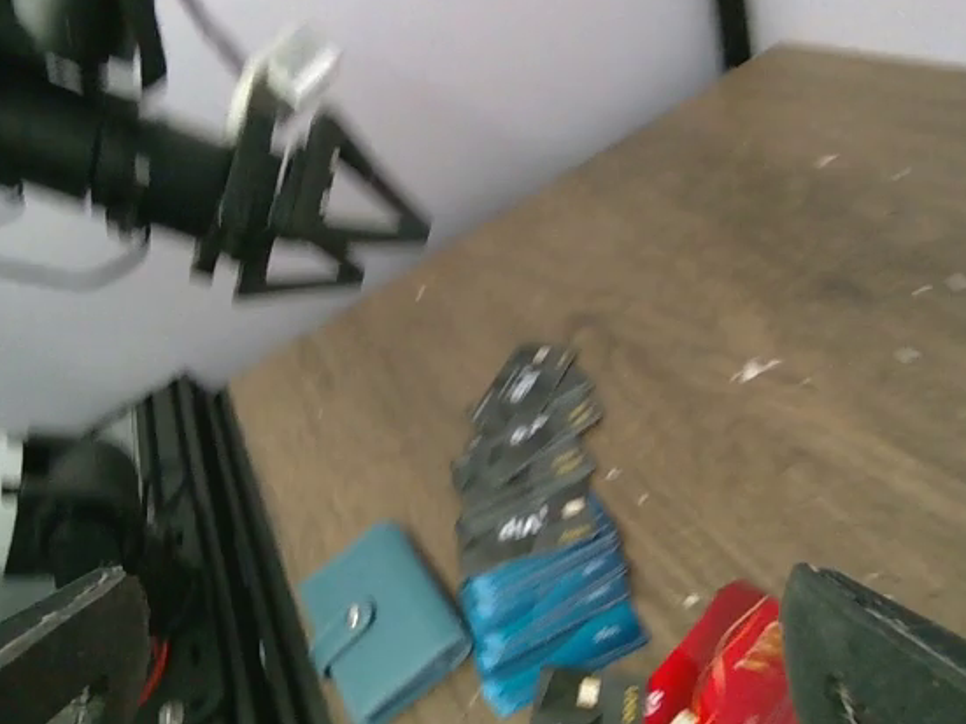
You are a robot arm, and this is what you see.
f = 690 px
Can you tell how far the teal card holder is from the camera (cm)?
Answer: 39 centimetres.
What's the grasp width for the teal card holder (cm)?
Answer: 8 centimetres.
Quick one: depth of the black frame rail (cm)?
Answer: 53 centimetres.
